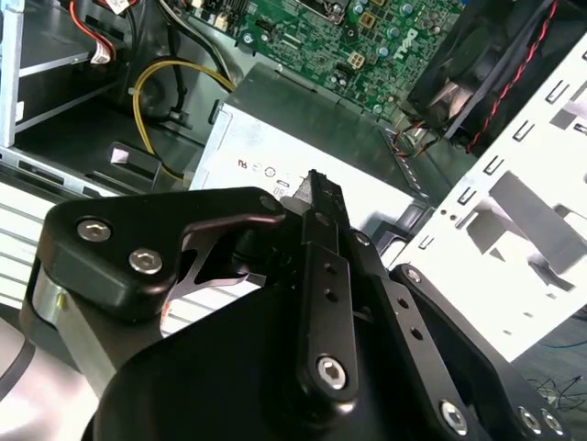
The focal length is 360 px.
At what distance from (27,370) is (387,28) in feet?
1.65

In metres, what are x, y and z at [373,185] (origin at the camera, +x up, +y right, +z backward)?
(0.020, 0.050, -0.223)

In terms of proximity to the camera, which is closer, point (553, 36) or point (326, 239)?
point (326, 239)

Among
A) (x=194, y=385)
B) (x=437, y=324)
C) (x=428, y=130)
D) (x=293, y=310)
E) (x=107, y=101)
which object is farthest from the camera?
(x=107, y=101)

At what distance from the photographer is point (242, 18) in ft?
1.00

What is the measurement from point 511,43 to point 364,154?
0.10 m

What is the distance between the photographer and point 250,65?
0.33m

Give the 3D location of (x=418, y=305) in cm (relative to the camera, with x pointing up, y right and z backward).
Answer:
(-2.7, 3.9, -11.1)

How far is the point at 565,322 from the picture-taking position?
1672 mm

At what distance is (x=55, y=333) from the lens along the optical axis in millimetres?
83

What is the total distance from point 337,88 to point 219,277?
0.876 feet

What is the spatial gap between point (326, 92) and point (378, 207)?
0.16 m

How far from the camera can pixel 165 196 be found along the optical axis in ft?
0.32

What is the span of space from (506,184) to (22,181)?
41.6 centimetres

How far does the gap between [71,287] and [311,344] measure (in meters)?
0.05

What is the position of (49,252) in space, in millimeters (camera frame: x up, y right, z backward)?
(-7, -49, -72)

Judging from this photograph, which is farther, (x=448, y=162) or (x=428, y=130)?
(x=428, y=130)

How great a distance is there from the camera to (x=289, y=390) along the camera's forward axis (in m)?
0.07

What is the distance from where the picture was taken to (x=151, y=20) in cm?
31.6

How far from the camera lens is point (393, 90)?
0.33m

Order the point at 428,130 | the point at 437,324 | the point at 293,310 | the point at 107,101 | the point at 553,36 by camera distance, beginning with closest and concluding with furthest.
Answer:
the point at 293,310 → the point at 437,324 → the point at 553,36 → the point at 428,130 → the point at 107,101

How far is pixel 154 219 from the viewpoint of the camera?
0.287 ft

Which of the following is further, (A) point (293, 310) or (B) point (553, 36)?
(B) point (553, 36)
